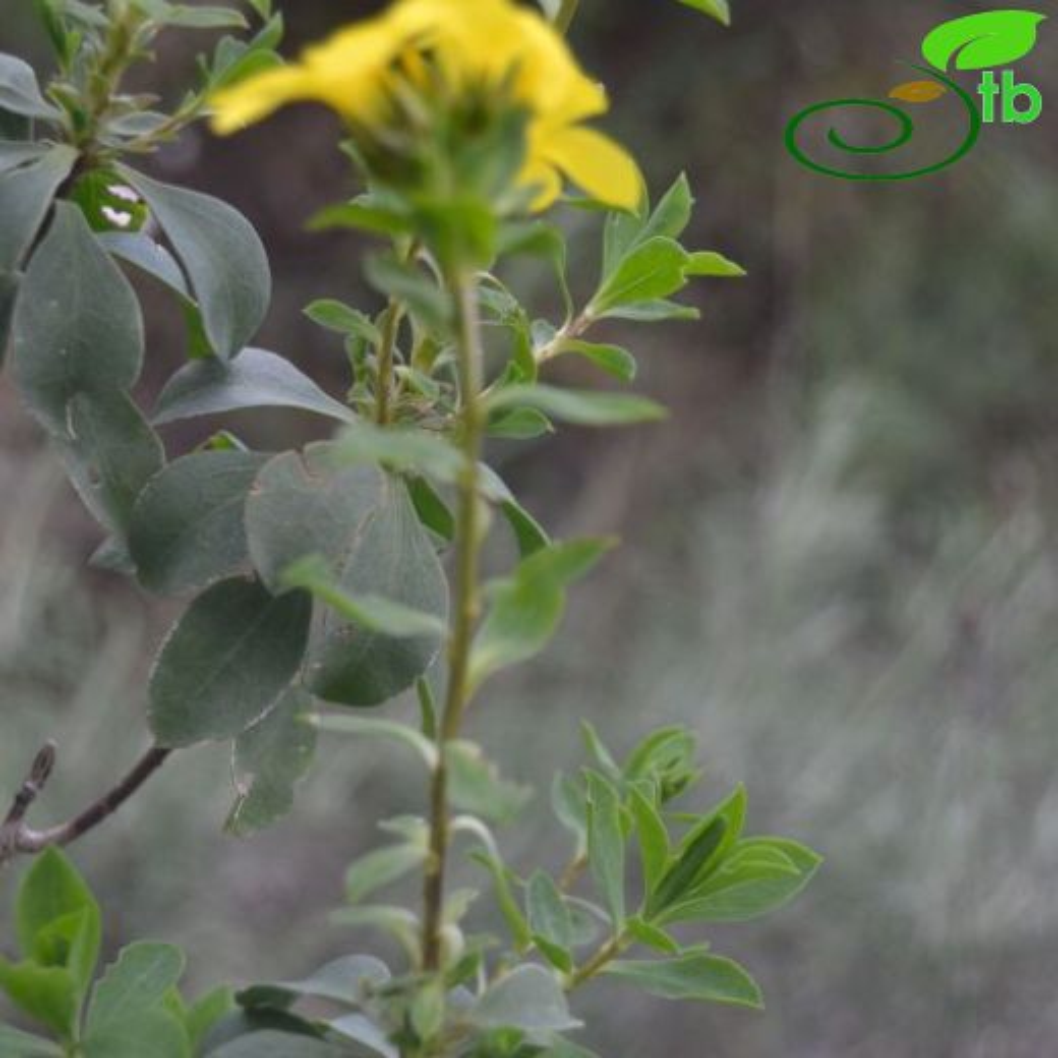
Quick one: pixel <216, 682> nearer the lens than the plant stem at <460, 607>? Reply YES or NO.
NO
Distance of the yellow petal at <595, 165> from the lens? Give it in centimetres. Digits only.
38
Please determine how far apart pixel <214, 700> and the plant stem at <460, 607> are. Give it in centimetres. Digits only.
7
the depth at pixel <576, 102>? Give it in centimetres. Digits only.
37
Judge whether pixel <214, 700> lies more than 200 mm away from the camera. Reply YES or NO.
YES
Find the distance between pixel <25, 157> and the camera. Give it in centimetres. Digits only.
43
